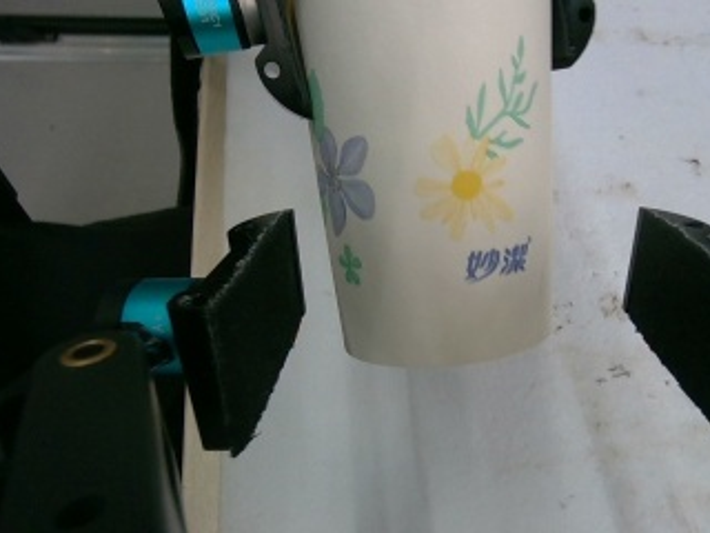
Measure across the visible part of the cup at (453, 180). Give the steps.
Actual span: about 4.5 cm
Endpoints: (317, 183), (548, 178)
Apparent span = sqrt((548 - 317)^2 + (183 - 178)^2) = 231 px
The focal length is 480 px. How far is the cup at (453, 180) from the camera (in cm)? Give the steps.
Distance = focal length * actual span / apparent span = 480 * 4.5 / 231 = 9.4 cm
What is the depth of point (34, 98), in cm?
107.1
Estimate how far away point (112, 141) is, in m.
1.028
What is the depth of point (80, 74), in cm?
112.1
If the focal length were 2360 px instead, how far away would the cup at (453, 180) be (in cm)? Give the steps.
Distance = focal length * actual span / apparent span = 2360 * 4.5 / 231 = 46.0 cm
